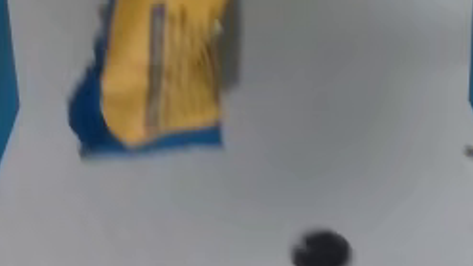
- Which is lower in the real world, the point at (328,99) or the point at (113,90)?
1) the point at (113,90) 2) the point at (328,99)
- 2) the point at (328,99)
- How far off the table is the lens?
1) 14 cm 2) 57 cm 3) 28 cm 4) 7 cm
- 3) 28 cm
